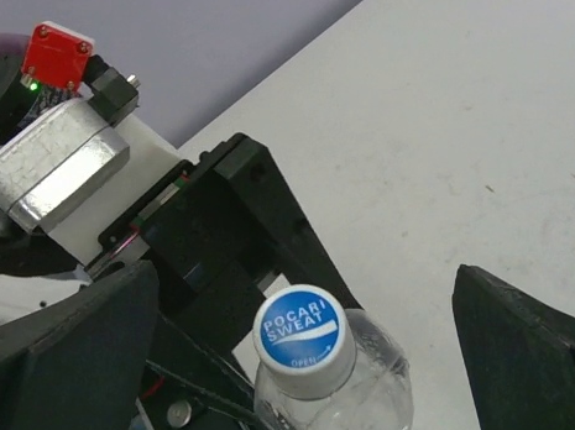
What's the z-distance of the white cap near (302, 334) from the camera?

About 16.2 cm.

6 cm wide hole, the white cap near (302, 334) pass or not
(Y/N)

Y.

